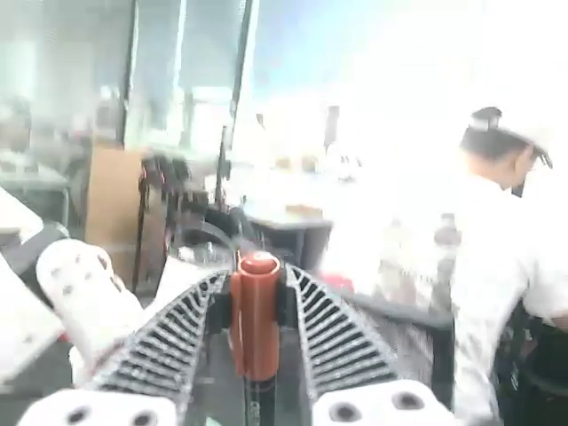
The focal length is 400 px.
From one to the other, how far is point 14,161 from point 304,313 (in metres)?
2.500

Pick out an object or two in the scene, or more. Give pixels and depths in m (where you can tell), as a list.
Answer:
- tall brown cardboard sheet (111, 209): 2.324 m
- dark desk (288, 223)

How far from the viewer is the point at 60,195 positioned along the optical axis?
7.569ft

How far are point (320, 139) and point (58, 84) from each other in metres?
1.543

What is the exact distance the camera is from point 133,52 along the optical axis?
2.463 meters

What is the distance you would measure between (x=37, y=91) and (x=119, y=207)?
744 millimetres

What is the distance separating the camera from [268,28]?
2815mm

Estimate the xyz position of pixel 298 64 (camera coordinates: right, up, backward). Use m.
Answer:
(0.132, 0.954, -2.703)

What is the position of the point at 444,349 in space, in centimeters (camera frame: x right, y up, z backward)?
(26.9, -23.2, -65.9)

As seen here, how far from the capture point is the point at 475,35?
6.946 ft

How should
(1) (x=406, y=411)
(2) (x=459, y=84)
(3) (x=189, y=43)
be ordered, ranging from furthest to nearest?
(3) (x=189, y=43)
(2) (x=459, y=84)
(1) (x=406, y=411)

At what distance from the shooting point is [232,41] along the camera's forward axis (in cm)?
277.1

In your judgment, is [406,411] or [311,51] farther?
[311,51]

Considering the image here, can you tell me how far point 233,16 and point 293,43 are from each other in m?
0.444

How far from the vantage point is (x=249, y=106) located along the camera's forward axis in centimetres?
283.8

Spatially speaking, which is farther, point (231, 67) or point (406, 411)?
point (231, 67)

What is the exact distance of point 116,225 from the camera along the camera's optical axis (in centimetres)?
235.1

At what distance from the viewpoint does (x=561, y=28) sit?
72.87 inches
